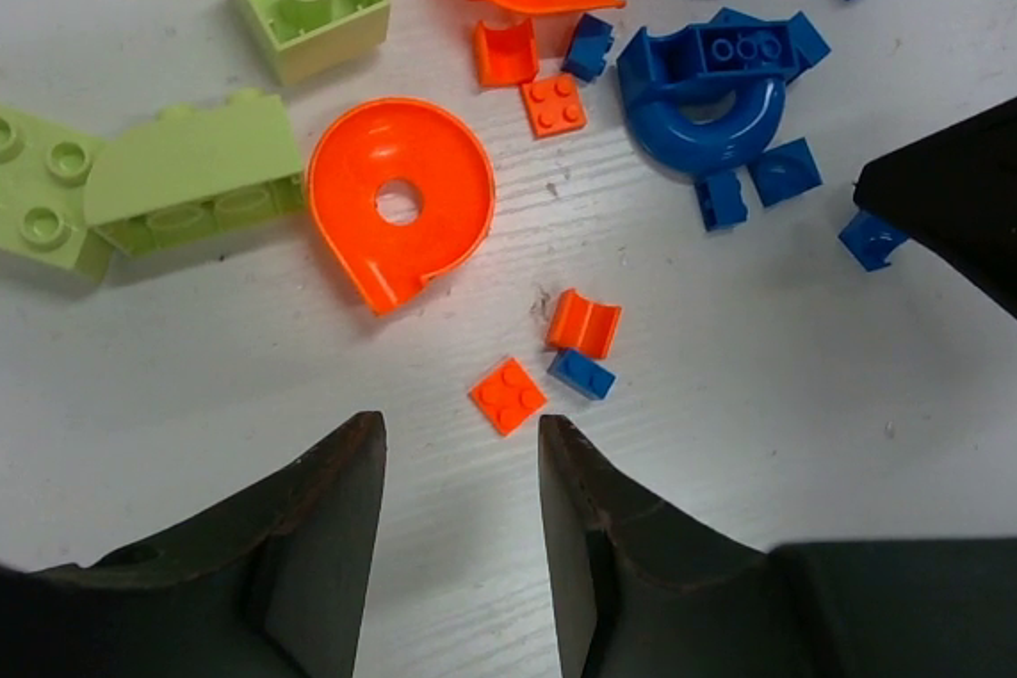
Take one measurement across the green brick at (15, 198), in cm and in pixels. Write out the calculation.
Physical size ≈ 3.0 cm
Edge pixels: (0, 247), (40, 120)
Apparent size = √((40 − 0)² + (247 − 120)²) = 133 px
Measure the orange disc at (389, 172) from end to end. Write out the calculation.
Physical size ≈ 4.7 cm
Edge pixels: (349, 111), (454, 268)
Apparent size = √((454 − 349)² + (268 − 111)²) = 189 px
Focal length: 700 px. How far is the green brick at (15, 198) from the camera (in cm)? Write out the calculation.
Distance = focal length × physical size ÷ apparent size = 700 × 3.0 ÷ 133 = 15.8 cm
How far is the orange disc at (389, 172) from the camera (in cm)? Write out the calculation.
Distance = focal length × physical size ÷ apparent size = 700 × 4.7 ÷ 189 = 17.4 cm
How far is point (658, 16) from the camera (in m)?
0.21
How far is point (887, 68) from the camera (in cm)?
23.3
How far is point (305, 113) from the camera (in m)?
0.19
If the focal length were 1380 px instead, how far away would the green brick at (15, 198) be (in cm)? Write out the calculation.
Distance = focal length × physical size ÷ apparent size = 1380 × 3.0 ÷ 133 = 31.1 cm
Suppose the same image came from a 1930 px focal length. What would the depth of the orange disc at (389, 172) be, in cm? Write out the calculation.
Distance = focal length × physical size ÷ apparent size = 1930 × 4.7 ÷ 189 = 48.0 cm
